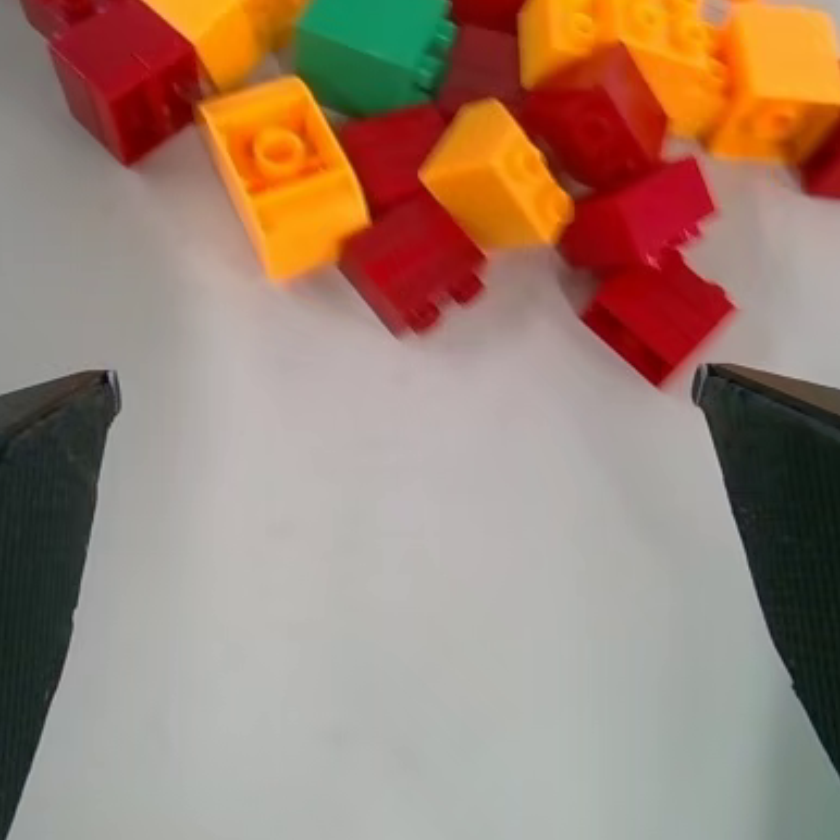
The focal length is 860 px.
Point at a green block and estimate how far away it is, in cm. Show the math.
Location: (375, 33)
Opposite edges: (301, 19), (441, 73)
Apparent span = √((441 − 301)² + (73 − 19)²) = 150 px
Real span ≈ 4.1 cm
Depth = focal length × real span ÷ apparent span = 860 × 4.1 ÷ 150 = 23.5 cm
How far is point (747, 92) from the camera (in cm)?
23.6
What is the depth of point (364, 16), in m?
0.238
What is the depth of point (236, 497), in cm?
21.5
